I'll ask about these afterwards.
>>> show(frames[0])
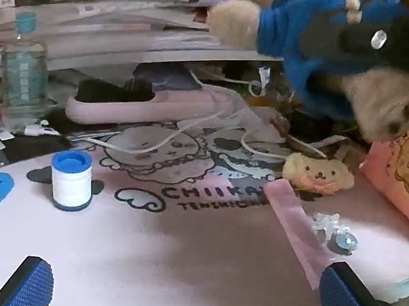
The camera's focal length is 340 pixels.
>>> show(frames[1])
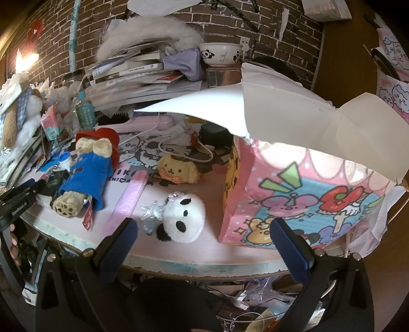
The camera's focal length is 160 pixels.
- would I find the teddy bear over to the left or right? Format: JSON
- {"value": "left"}
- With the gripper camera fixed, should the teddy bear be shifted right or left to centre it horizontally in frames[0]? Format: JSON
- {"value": "left"}
